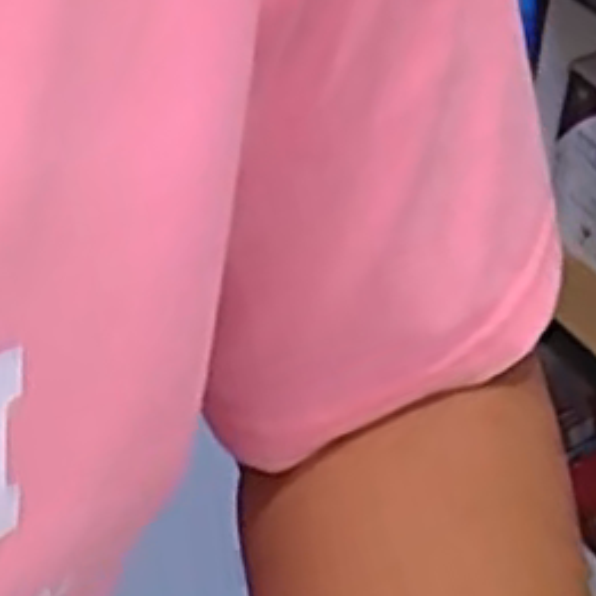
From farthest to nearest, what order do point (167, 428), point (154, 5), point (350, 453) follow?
point (350, 453), point (167, 428), point (154, 5)

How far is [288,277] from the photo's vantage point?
0.308 meters

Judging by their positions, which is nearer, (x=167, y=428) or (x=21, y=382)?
(x=21, y=382)

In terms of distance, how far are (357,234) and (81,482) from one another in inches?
3.82

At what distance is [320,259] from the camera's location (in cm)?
30.7

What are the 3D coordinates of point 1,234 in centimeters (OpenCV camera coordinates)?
(-4.4, -0.9, 20.6)

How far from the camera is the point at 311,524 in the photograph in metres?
0.342

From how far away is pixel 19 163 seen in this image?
0.206 meters

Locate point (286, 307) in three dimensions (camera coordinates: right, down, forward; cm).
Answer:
(-0.3, 0.2, 31.4)

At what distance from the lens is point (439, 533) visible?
32.2cm

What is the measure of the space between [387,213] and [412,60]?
0.037m

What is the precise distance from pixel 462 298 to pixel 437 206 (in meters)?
0.029

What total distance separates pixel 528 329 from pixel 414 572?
0.252 feet

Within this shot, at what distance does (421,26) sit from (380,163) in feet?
0.103

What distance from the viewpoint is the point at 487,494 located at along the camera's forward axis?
0.333m

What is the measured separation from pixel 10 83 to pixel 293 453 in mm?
174

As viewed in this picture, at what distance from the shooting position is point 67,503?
235 mm

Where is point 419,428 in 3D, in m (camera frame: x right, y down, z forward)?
(0.031, 0.033, 0.346)

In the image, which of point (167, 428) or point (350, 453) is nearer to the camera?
point (167, 428)

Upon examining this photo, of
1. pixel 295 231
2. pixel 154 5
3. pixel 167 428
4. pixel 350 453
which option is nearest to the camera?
pixel 154 5

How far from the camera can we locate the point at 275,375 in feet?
1.083

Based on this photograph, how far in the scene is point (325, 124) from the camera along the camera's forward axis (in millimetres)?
285

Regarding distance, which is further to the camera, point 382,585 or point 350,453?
point 350,453
